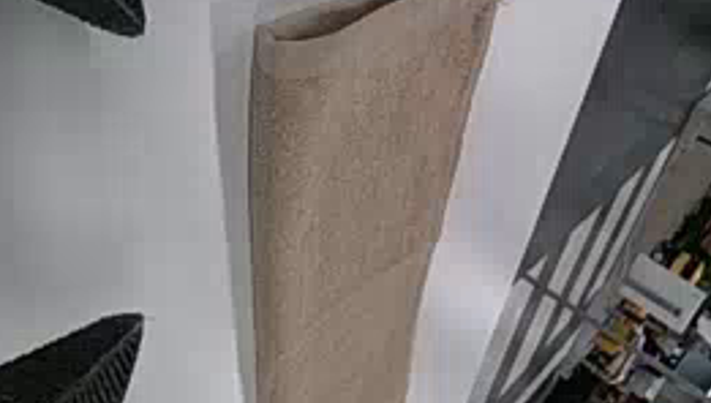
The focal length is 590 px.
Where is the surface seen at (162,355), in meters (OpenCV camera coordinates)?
(-0.095, 0.075, 0.295)

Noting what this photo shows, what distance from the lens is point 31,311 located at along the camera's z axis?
226 mm

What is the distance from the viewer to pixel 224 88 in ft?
0.775

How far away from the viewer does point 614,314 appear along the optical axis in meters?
8.131

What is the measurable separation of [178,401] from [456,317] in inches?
13.64

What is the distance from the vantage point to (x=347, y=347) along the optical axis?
407 millimetres

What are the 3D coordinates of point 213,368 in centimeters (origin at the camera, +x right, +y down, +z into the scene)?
(-7.9, 9.3, 33.6)

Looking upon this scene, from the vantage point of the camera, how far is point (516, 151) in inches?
19.55

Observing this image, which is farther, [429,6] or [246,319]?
[246,319]

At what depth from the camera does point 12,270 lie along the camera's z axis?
8.29 inches

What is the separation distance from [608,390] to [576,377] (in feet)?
2.313

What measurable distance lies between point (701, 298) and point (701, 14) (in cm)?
403.5

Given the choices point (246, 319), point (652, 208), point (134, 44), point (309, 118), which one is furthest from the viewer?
point (652, 208)

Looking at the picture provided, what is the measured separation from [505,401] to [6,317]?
6.396m

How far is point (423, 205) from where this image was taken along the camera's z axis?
38.6 centimetres

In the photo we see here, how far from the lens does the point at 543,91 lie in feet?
1.555

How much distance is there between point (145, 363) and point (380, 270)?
158 mm

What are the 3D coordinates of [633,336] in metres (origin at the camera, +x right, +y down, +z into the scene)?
(3.769, 1.828, 7.946)

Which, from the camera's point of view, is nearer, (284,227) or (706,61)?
(284,227)

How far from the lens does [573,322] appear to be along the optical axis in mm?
6841

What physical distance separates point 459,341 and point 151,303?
46.2 centimetres

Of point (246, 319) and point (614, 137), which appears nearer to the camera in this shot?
point (246, 319)

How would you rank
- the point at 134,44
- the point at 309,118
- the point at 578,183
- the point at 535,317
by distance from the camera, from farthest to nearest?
the point at 535,317, the point at 578,183, the point at 309,118, the point at 134,44
